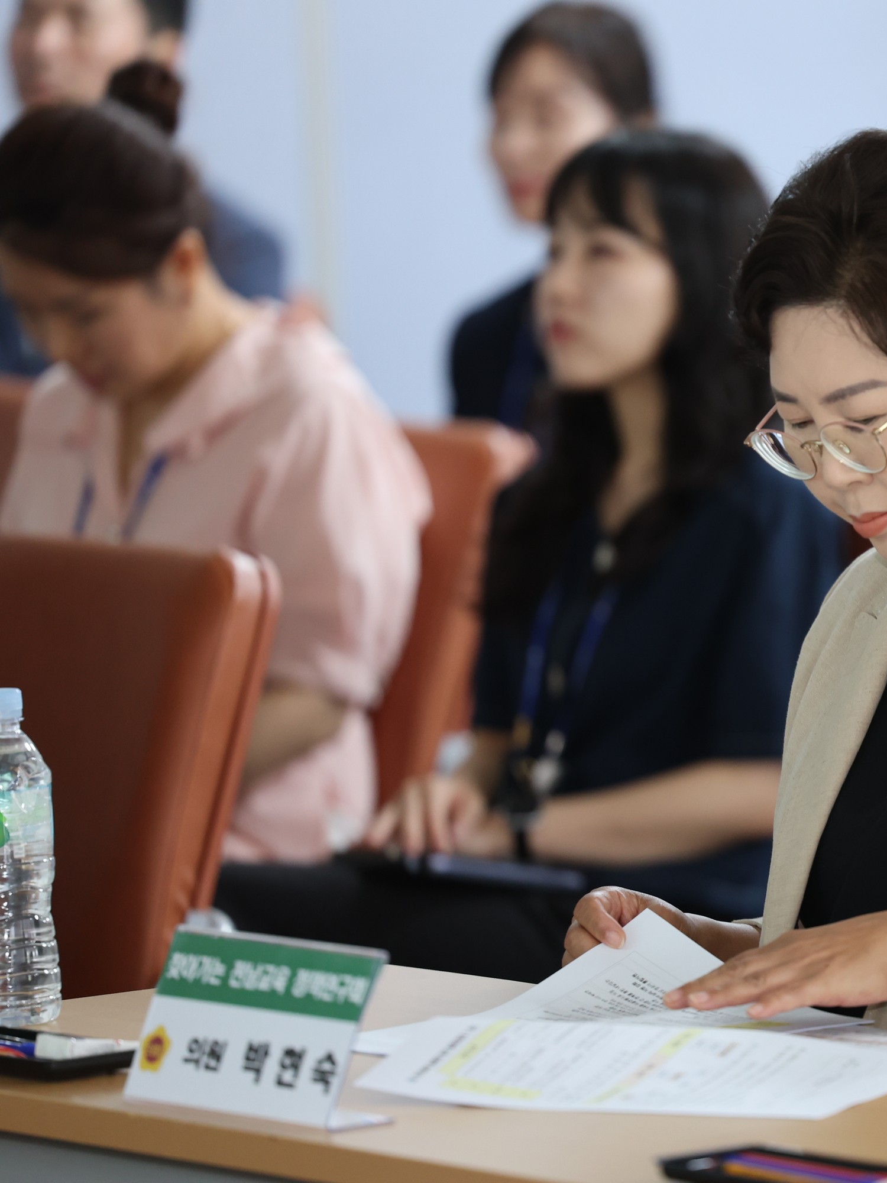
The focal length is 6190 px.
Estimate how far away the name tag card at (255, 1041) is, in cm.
336.4
